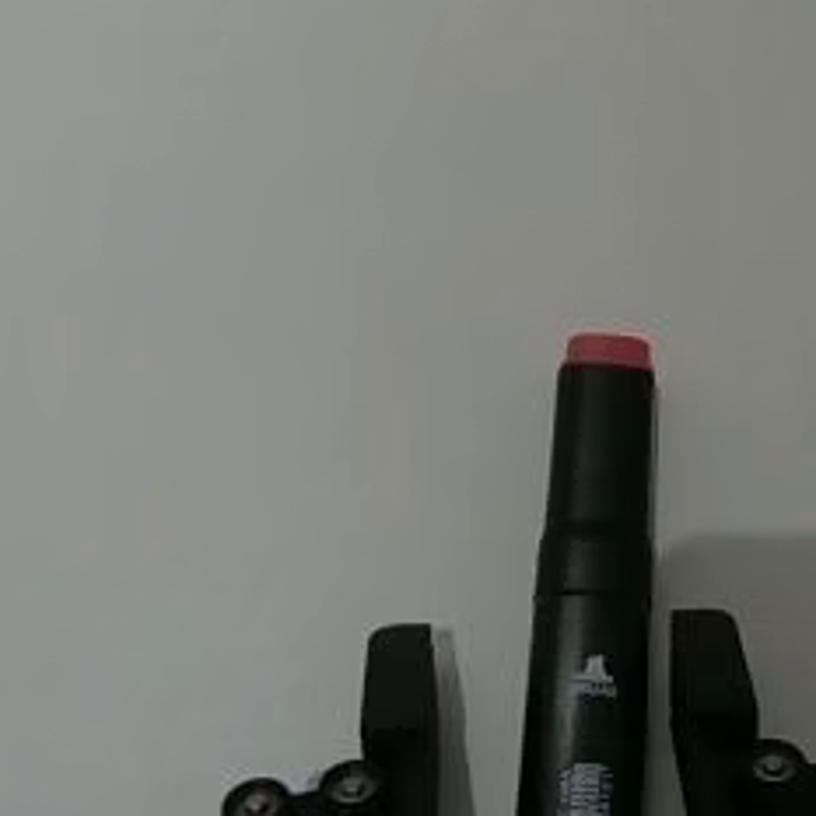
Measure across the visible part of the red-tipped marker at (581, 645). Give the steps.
Actual span ≈ 1.4 cm
Edge pixels: (532, 641), (648, 651)
Span in pixels = √((648 - 532)² + (651 - 641)²) = 116 px
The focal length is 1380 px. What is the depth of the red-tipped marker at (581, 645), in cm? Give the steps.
Distance = focal length × actual span / span in pixels = 1380 × 1.4 / 116 = 16.7 cm
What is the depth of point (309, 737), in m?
0.184
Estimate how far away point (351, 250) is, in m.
0.210
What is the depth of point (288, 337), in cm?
20.5
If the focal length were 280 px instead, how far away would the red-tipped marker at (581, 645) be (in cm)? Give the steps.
Distance = focal length × actual span / span in pixels = 280 × 1.4 / 116 = 3.4 cm
